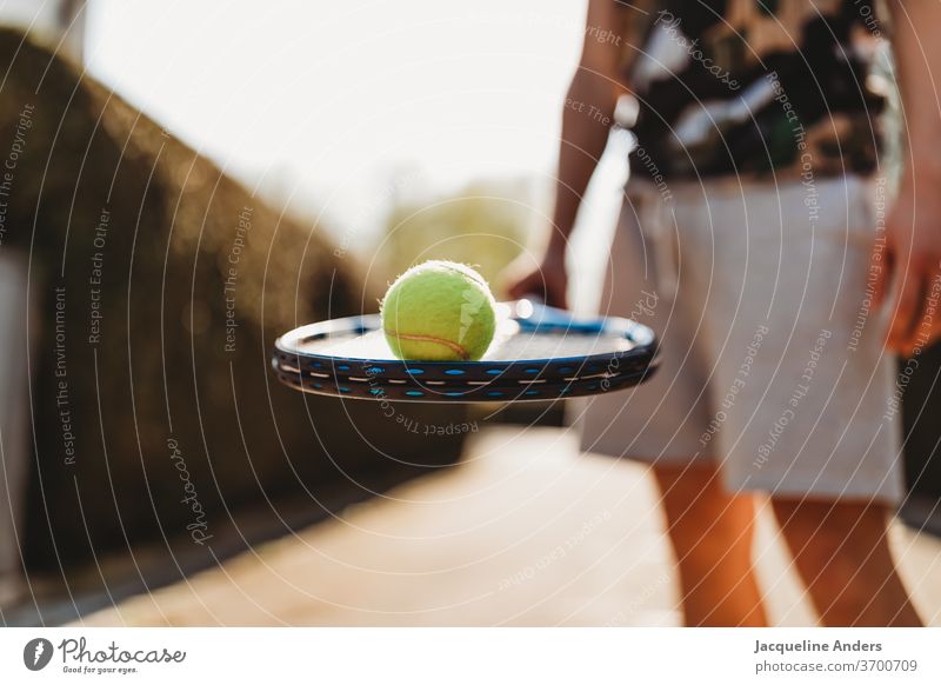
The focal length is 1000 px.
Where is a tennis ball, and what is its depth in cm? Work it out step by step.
Location: (439, 313)
Edges: (382, 316), (494, 312)
Size in the image = √((494 - 382)² + (316 - 312)²) = 112 px
Physical size ≈ 7.5 cm
Depth = focal length · physical size / size in the image = 1000 · 7.5 / 112 = 67.0 cm
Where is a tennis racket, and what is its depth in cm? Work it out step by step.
Location: (501, 371)
Edges: (272, 364), (653, 353)
Size in the image = √((653 - 272)² + (364 - 353)²) = 381 px
Physical size ≈ 22.4 cm
Depth = focal length · physical size / size in the image = 1000 · 22.4 / 381 = 58.8 cm
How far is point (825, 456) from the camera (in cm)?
72.4
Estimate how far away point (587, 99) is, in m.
0.820
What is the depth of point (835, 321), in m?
0.718
